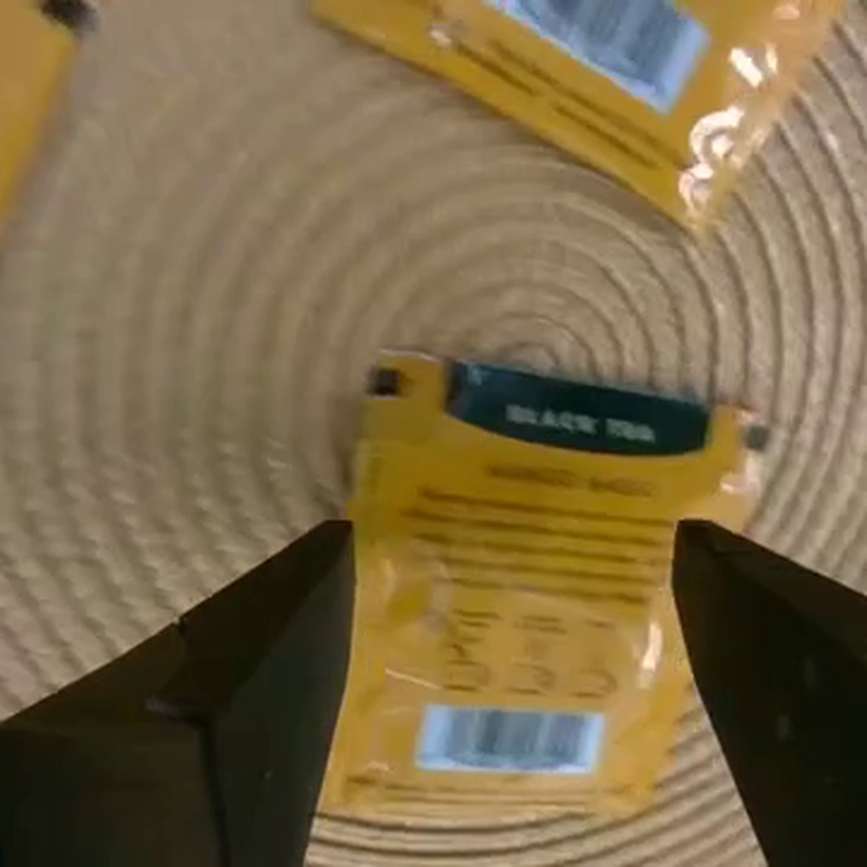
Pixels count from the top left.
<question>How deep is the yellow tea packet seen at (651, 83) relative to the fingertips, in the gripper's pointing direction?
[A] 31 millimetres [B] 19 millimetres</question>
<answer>[B]</answer>
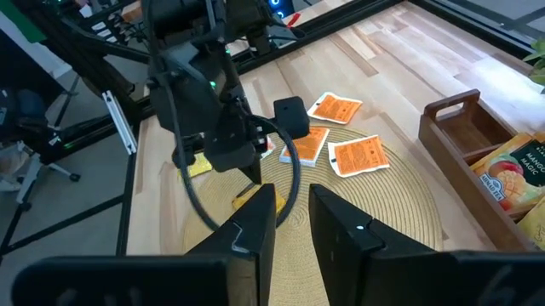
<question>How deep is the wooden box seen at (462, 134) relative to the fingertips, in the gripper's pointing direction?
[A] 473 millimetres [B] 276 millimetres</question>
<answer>[B]</answer>
